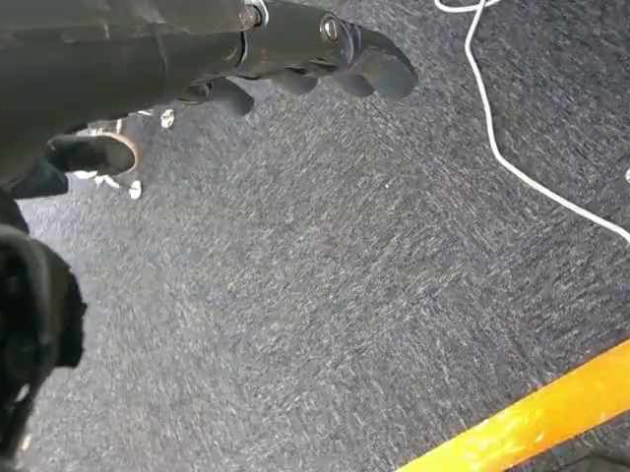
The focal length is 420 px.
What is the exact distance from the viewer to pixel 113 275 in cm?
109.3

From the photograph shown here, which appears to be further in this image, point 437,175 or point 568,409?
point 437,175

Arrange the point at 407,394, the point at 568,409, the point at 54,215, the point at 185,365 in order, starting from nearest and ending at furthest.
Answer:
the point at 568,409, the point at 407,394, the point at 185,365, the point at 54,215

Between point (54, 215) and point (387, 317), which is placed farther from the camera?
point (54, 215)

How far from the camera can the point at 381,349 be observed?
63.6 cm

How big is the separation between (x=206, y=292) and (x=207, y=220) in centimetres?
15.2

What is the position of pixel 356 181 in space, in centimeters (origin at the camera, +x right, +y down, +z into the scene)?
(6.9, -9.0, 69.6)

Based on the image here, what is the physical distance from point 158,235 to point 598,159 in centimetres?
86.7

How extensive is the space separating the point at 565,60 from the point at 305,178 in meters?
0.423

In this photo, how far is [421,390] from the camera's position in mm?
593

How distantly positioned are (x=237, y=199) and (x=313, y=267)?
23.7 cm

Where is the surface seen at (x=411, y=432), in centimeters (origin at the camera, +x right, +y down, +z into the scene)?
(13.8, 28.0, 59.6)

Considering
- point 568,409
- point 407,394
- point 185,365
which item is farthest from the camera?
point 185,365

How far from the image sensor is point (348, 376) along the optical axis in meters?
0.666

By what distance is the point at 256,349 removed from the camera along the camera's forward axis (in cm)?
78.5

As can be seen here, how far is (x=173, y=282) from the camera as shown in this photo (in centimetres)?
94.3

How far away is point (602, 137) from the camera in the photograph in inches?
19.61

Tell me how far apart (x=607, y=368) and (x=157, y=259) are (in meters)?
0.877

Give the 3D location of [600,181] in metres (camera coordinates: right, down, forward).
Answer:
(0.337, -0.065, 0.493)

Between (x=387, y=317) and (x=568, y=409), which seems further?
(x=387, y=317)

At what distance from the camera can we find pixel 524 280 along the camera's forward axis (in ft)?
1.739

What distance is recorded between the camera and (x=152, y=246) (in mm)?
1003

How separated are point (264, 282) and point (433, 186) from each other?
1.169 feet
